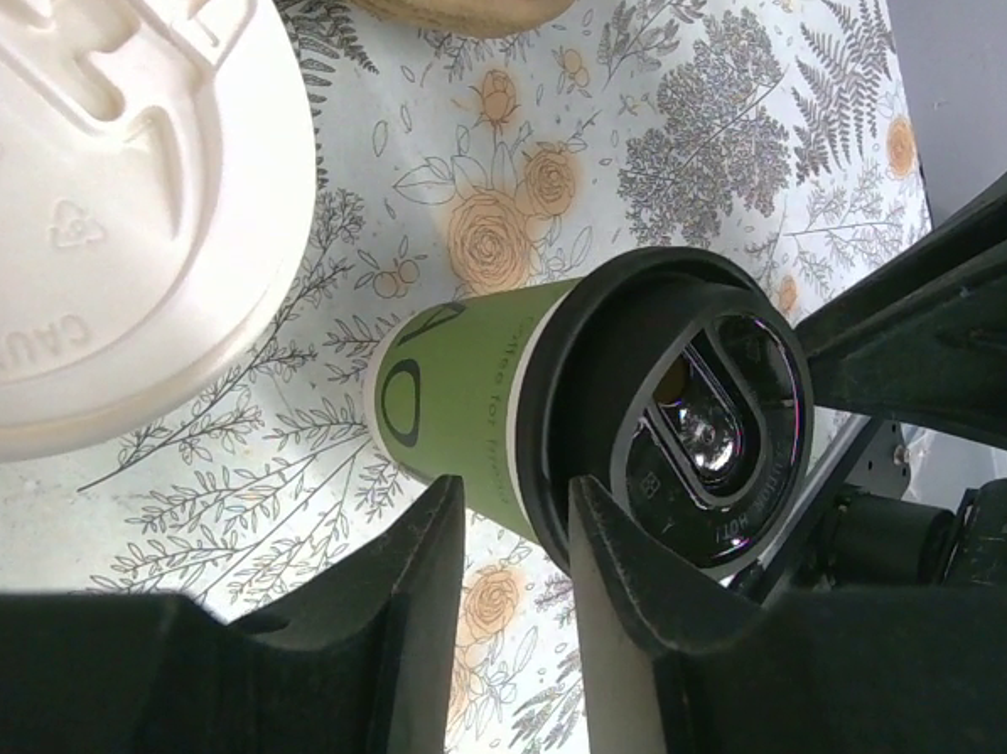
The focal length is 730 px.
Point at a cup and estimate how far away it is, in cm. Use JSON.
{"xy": [623, 377], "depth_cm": 15.5}
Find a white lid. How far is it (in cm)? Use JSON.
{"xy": [61, 120], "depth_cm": 9.2}
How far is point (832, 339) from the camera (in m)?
0.191
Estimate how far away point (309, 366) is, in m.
0.237
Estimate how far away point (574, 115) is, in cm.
30.4
